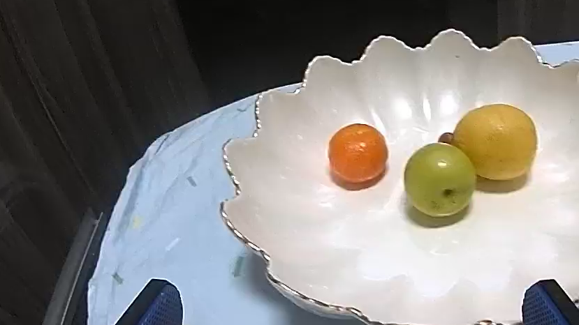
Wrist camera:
Query: Based on the image, is the green apple more than 60 mm across? True or false?
Result: false
Query: Holding the camera still, in which sideways direction must the green apple be moved to be centred in the image?
Result: left
